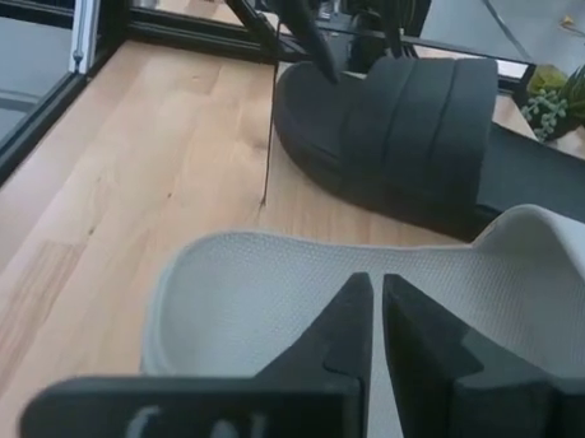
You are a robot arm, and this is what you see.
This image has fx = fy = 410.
Prompt: Counting pixel rows from the top of the image, which of the black slide seen at (390, 135) or the light grey slide seen at (515, 288) has the higher row index?
Response: The light grey slide.

Prompt: Knock the black slide seen at (390, 135) into the light grey slide seen at (515, 288): which way does the light grey slide seen at (515, 288) go on camera, left or right?
Response: Right.

Prompt: To slide the black slide seen at (390, 135) until it touches the light grey slide seen at (515, 288), which way, right or left, must the black slide seen at (390, 135) be pushed as seen in the image?
Response: Right.

